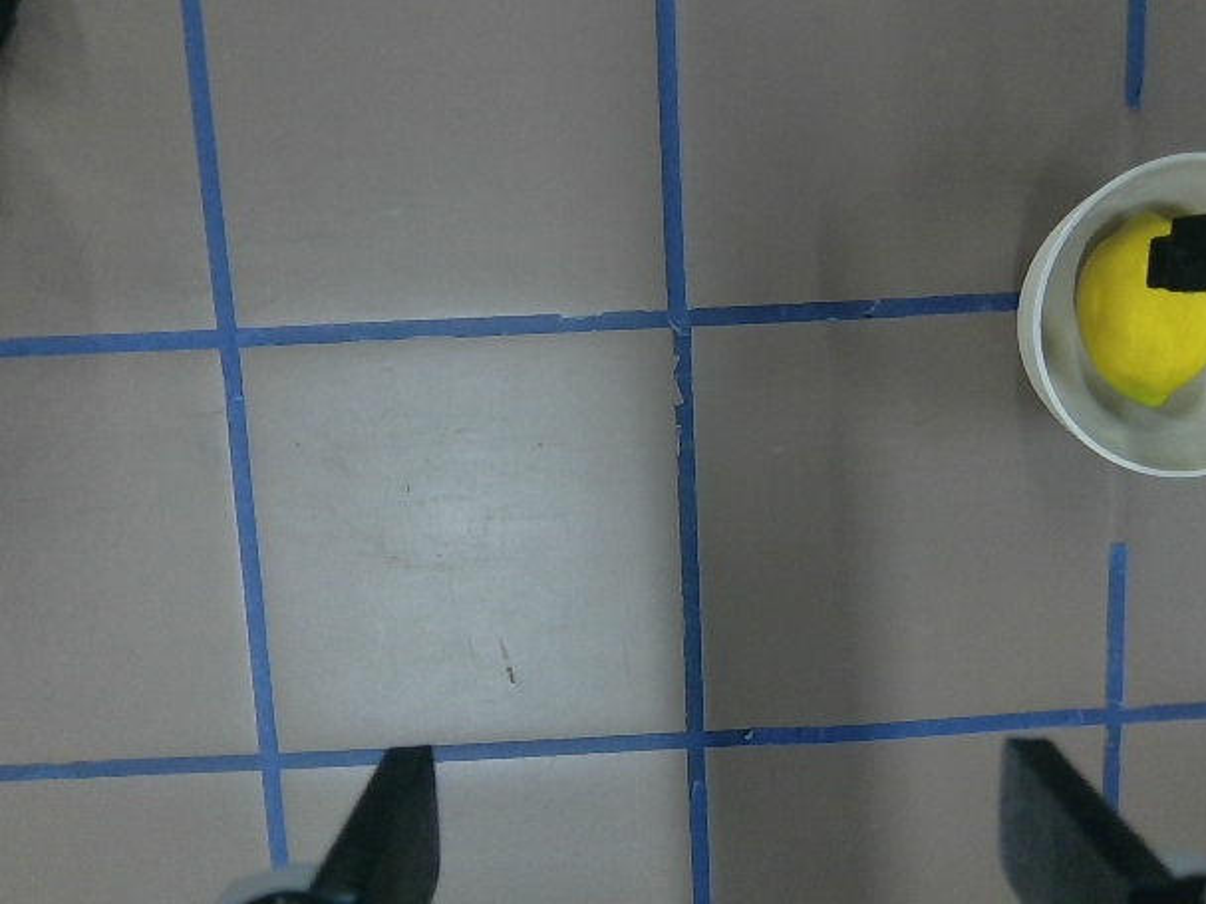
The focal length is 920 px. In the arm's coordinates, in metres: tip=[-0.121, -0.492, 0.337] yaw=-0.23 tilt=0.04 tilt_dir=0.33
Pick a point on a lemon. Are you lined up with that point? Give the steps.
Lemon: at (1149, 338)
Spot straight below the gripper: (649, 477)
Offset right in the picture: about 0.240 m
Offset up in the picture: about 0.071 m
Picture right, in the arm's axes = (cos(yaw), sin(yaw)) = (cos(-0.23), sin(-0.23)) = (0.974, -0.228)
Picture up, in the arm's axes = (-sin(yaw), cos(yaw)) = (0.228, 0.974)
Move = offset right * picture right + offset up * picture up = 0.240 * (0.974, -0.228) + 0.071 * (0.228, 0.974) = (0.250, 0.014) m
New position = tip + move = (-0.121, -0.492) + (0.250, 0.014) = (0.129, -0.478) m
Distance to move = sqrt(0.250^2 + 0.014^2) = 0.250 m
Lined up (within 0.02 m)? 0.250 >= 0.02, so no
